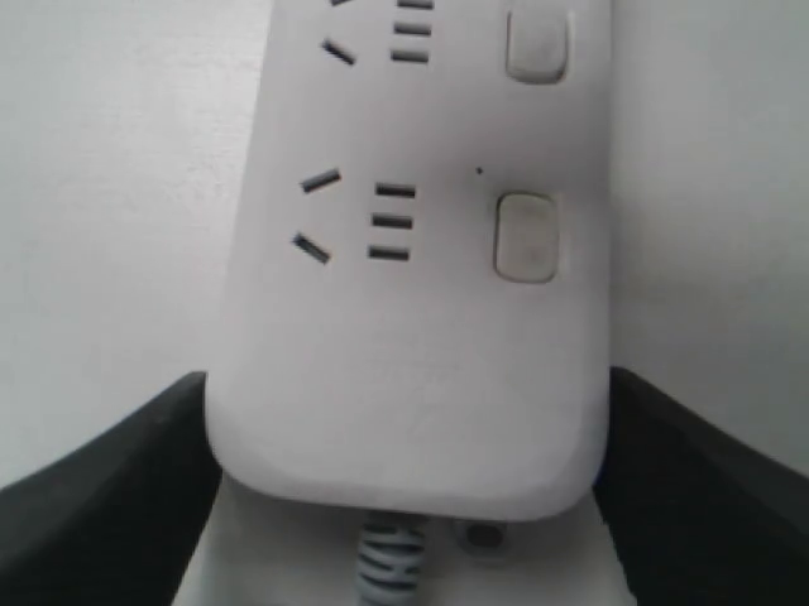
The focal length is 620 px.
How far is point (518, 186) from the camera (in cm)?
11.3
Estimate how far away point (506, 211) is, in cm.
11.2
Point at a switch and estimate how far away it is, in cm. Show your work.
Pixel: (526, 249)
Opposite edges: (526, 193), (526, 282)
Span in the image = 282 - 193 = 89 px
True span ≈ 1.6 cm
Distance = focal length × true span / span in the image = 620 × 1.6 / 89 = 11.1 cm
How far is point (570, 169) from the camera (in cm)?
11.5
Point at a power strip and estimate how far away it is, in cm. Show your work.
Pixel: (411, 362)
Opposite edges: (232, 258), (609, 260)
Span in the image = √((609 - 232)² + (260 - 258)²) = 377 px
True span ≈ 6.8 cm
Distance = focal length × true span / span in the image = 620 × 6.8 / 377 = 11.2 cm
